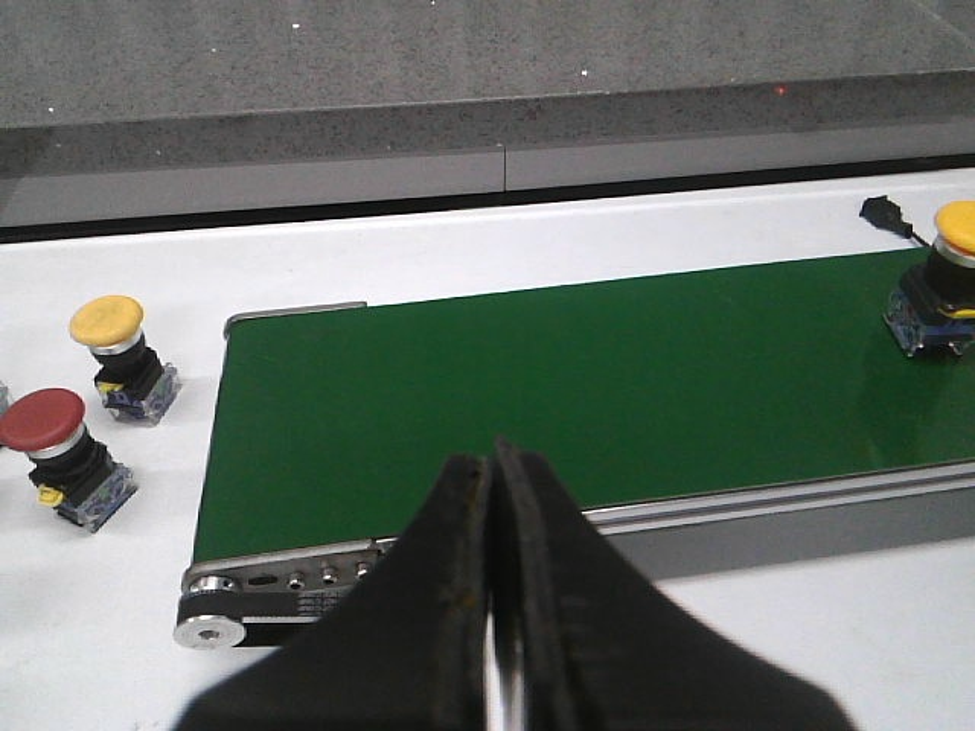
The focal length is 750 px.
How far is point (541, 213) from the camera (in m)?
0.608
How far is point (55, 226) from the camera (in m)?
0.592
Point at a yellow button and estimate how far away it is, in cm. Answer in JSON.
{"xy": [110, 319], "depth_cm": 41.4}
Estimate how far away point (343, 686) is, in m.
0.059
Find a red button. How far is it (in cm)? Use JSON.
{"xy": [46, 418], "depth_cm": 36.3}
